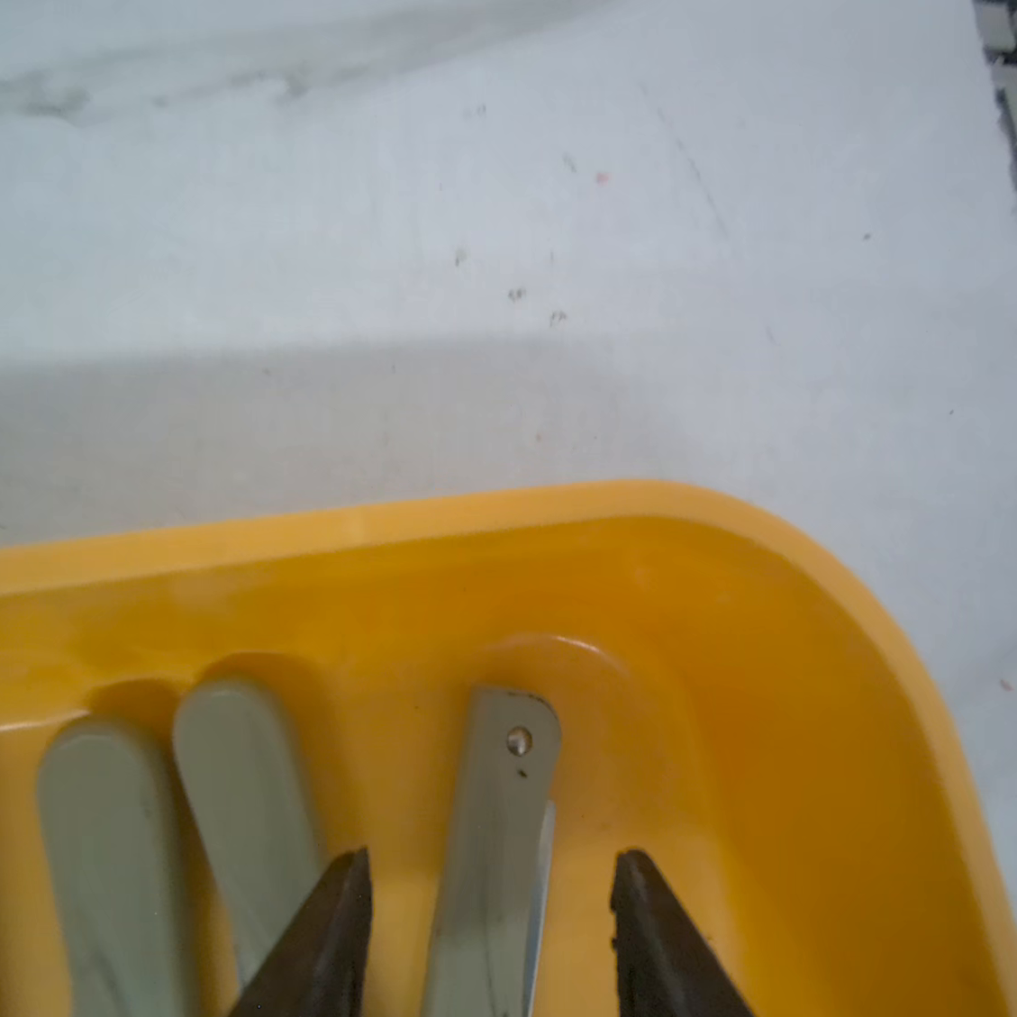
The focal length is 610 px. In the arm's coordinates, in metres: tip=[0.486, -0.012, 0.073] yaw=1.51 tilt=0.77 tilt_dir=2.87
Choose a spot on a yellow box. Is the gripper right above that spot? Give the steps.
Yellow box: pixel (775, 563)
Where the gripper would land: (467, 849)
Offset right in the picture ≈ 0.040 m
Offset up in the picture ≈ 0.046 m
Picture right, in the arm's axes = (cos(yaw), sin(yaw)) = (cos(1.51), sin(1.51)) = (0.061, 0.998)
Picture up, in the arm's axes = (-sin(yaw), cos(yaw)) = (-0.998, 0.061)
Move = offset right × picture right + offset up × picture up = 0.040 × (0.061, 0.998) + 0.046 × (-0.998, 0.061) = (-0.043, 0.043) m
Goal = tip + move = (0.486, -0.012) + (-0.043, 0.043) = (0.443, 0.031) m
Length of the move = √((-0.043)² + 0.043²) = 0.061 m
Lined up (within 0.02 m)? 0.061 ≥ 0.02, so no
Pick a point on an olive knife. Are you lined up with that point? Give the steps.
Olive knife: pixel (507, 748)
Where the gripper would land: (467, 849)
Offset right in the picture ≈ 0.008 m
Offset up in the picture ≈ 0.019 m
Picture right, in the arm's axes = (cos(yaw), sin(yaw)) = (cos(1.51), sin(1.51)) = (0.061, 0.998)
Picture up, in the arm's axes = (-sin(yaw), cos(yaw)) = (-0.998, 0.061)
Move = offset right × picture right + offset up × picture up = 0.008 × (0.061, 0.998) + 0.019 × (-0.998, 0.061) = (-0.018, 0.009) m
Goal = tip + move = (0.486, -0.012) + (-0.018, 0.009) = (0.468, -0.003) m
Length of the move = √((-0.018)² + 0.009²) = 0.02012 m
Lined up (within 0.02 m)? 0.02012 ≥ 0.02, so no
